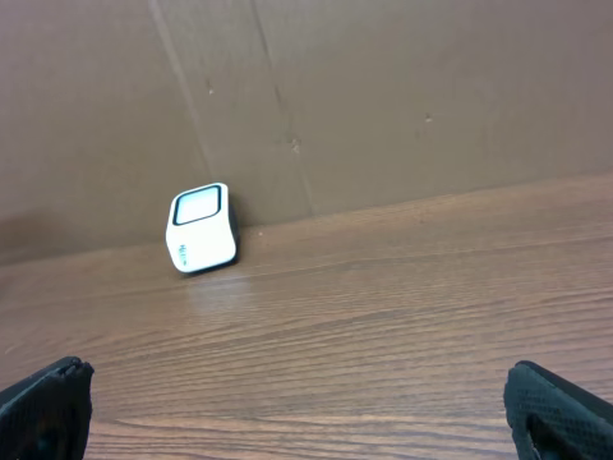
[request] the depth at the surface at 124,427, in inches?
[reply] Around 13.9 in
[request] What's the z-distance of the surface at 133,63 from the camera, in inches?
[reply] Around 23.8 in
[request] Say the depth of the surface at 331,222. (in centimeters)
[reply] Around 61.9 cm
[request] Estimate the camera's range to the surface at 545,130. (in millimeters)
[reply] Around 537 mm
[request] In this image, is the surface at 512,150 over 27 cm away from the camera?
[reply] Yes
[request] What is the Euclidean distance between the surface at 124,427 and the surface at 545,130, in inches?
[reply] Around 23.1 in
